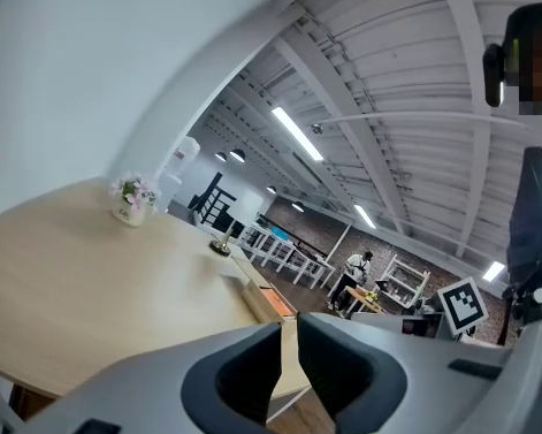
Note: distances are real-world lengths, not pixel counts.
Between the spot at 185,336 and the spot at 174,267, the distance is twenty-eight centimetres.
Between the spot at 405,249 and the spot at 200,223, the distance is five hundred twenty-seven centimetres.
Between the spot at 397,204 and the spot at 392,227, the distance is one hundred thirty-one centimetres.
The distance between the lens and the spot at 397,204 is three hundred twenty-seven centimetres.
